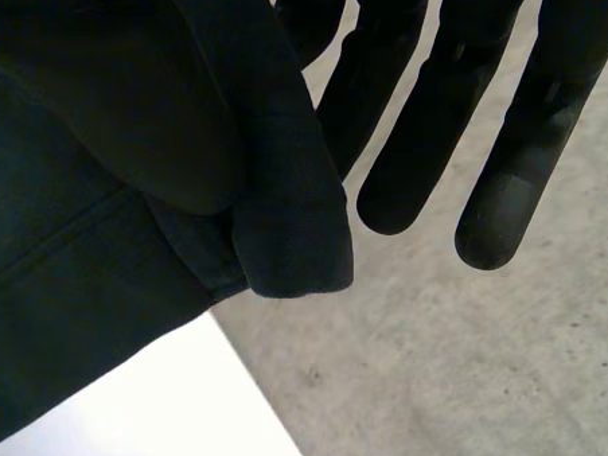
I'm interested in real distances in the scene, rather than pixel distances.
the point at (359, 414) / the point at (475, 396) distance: 0.146 metres
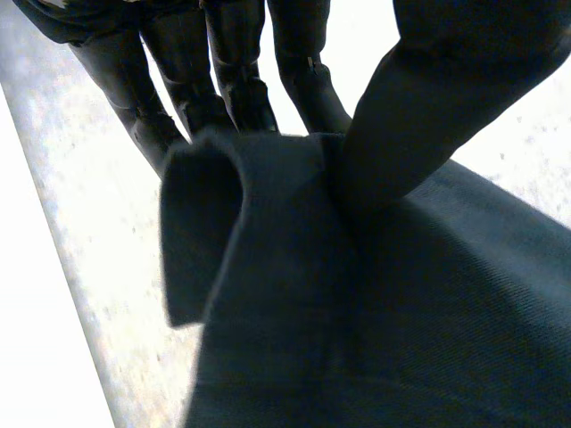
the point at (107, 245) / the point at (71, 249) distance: 0.074 metres
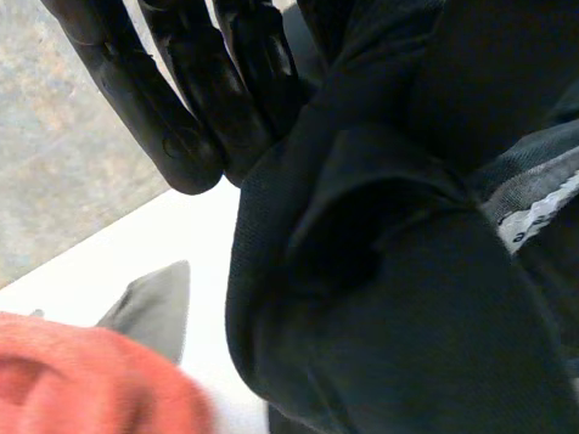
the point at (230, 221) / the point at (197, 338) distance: 0.153 metres
